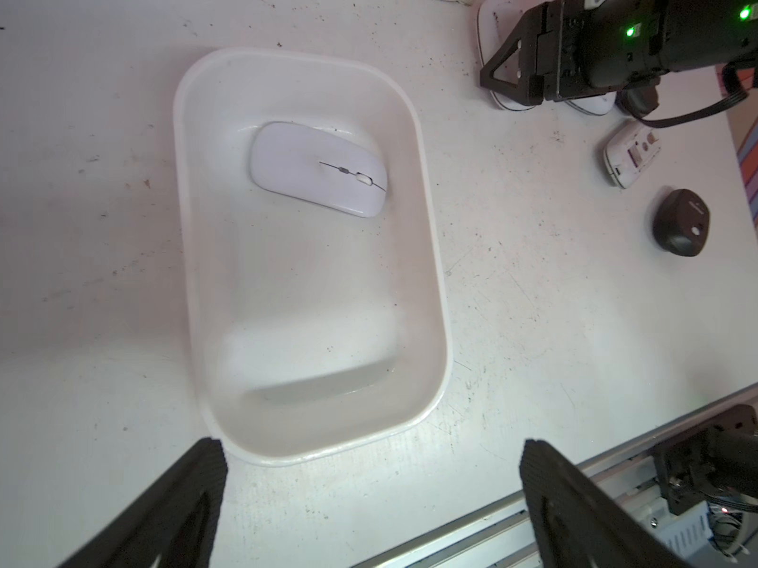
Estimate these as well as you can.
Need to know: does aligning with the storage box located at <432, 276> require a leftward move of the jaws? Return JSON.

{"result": false}

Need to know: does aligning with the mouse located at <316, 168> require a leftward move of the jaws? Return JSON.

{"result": true}

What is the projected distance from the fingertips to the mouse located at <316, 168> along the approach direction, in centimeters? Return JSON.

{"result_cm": 19.6}

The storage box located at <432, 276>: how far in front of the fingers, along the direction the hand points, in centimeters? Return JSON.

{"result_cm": 14.8}

